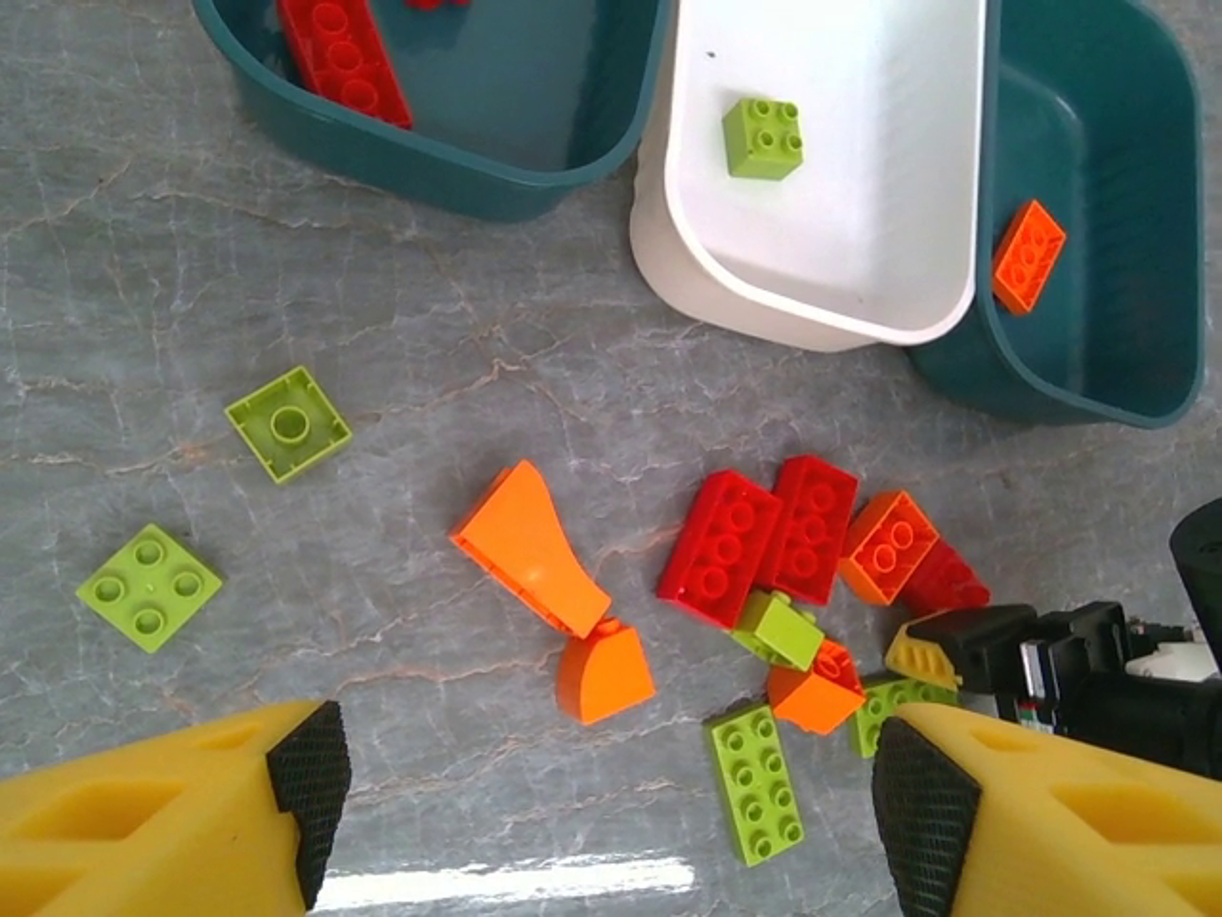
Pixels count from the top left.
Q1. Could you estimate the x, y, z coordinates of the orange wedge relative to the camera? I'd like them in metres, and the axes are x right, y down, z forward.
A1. (-0.031, 0.034, 0.285)

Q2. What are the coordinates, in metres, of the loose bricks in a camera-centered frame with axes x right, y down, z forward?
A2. (0.091, 0.060, 0.339)

